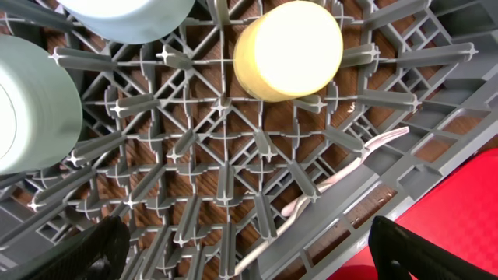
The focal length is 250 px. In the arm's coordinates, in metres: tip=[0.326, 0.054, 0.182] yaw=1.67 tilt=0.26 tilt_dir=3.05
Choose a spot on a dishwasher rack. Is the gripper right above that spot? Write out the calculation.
Dishwasher rack: at (202, 156)
Where the gripper would land: (239, 137)
Offset right in the image ≈ -0.039 m
Offset up in the image ≈ -0.022 m
Image right, in the arm's axes = (cos(yaw), sin(yaw)) = (cos(1.67), sin(1.67)) = (-0.099, 0.995)
Image up, in the arm's axes = (-sin(yaw), cos(yaw)) = (-0.995, -0.099)
Move = offset right * image right + offset up * image up = -0.039 * (-0.099, 0.995) + (-0.022) * (-0.995, -0.099) = (0.026, -0.037) m
Target = tip + move = (0.326, 0.054) + (0.026, -0.037) = (0.352, 0.017) m
Distance to move = sqrt(0.026^2 + (-0.037)^2) = 0.045 m
Lined up (within 0.02 m)? 0.045 >= 0.02, so no
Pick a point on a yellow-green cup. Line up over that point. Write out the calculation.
Yellow-green cup: at (287, 50)
Where the gripper would land: (239, 137)
Offset right in the image ≈ 0.029 m
Offset up in the image ≈ 0.076 m
Image right, in the arm's axes = (cos(yaw), sin(yaw)) = (cos(1.67), sin(1.67)) = (-0.099, 0.995)
Image up, in the arm's axes = (-sin(yaw), cos(yaw)) = (-0.995, -0.099)
Move = offset right * image right + offset up * image up = 0.029 * (-0.099, 0.995) + 0.076 * (-0.995, -0.099) = (-0.078, 0.021) m
Target = tip + move = (0.326, 0.054) + (-0.078, 0.021) = (0.248, 0.075) m
Distance to move = sqrt((-0.078)^2 + 0.021^2) = 0.081 m
Already lined up (within 0.02 m)? 0.081 >= 0.02, so no
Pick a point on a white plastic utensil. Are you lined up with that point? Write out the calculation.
White plastic utensil: at (350, 167)
Where the gripper would land: (239, 137)
Offset right in the image ≈ 0.117 m
Offset up in the image ≈ -0.028 m
Image right, in the arm's axes = (cos(yaw), sin(yaw)) = (cos(1.67), sin(1.67)) = (-0.099, 0.995)
Image up, in the arm's axes = (-sin(yaw), cos(yaw)) = (-0.995, -0.099)
Move = offset right * image right + offset up * image up = 0.117 * (-0.099, 0.995) + (-0.028) * (-0.995, -0.099) = (0.016, 0.119) m
Target = tip + move = (0.326, 0.054) + (0.016, 0.119) = (0.342, 0.173) m
Distance to move = sqrt(0.016^2 + 0.119^2) = 0.120 m
Lined up (within 0.02 m)? 0.120 >= 0.02, so no
